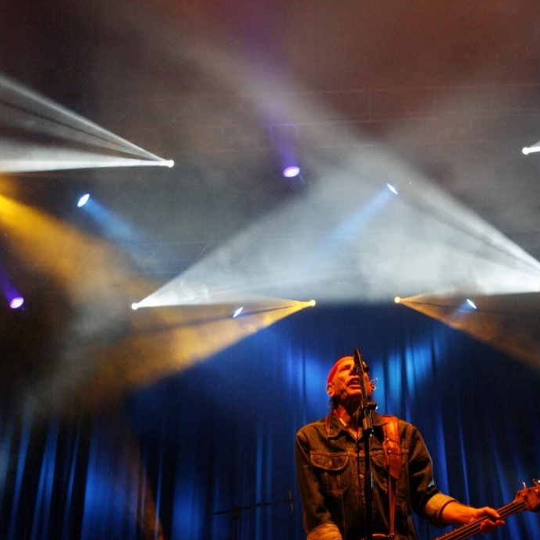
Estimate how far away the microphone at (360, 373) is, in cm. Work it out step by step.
Opposite edges: (355, 347), (371, 412)
Actual size parallel to the image plane ≈ 26.9 cm
Apparent size = √((371 - 355)² + (412 - 347)²) = 67 px
Focal length ≈ 850 px
Distance from the camera = focal length × actual size / apparent size = 850 × 26.9 / 67 = 341.3 cm
